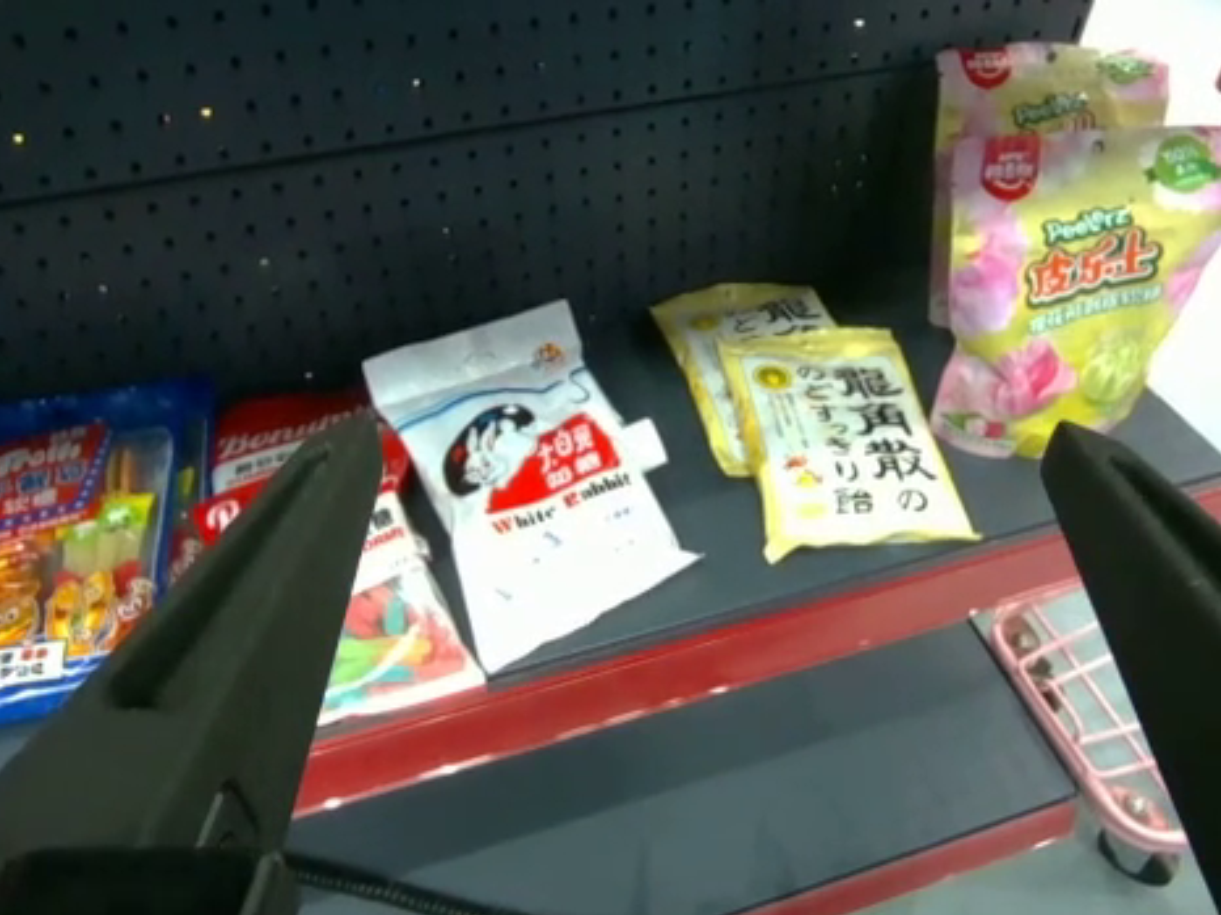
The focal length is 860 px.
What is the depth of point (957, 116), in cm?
59.2
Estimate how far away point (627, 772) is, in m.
0.835
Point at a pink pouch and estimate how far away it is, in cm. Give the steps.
Pixel: (1075, 266)
Edge pixels: (942, 282), (1191, 293)
Span in the image = √((1191 − 942)² + (293 − 282)²) = 249 px
Physical span ≈ 15.8 cm
Depth = focal length × physical span / span in the image = 860 × 15.8 / 249 = 54.6 cm
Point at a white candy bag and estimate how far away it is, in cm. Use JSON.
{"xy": [530, 473], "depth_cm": 51.4}
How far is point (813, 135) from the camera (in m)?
0.620
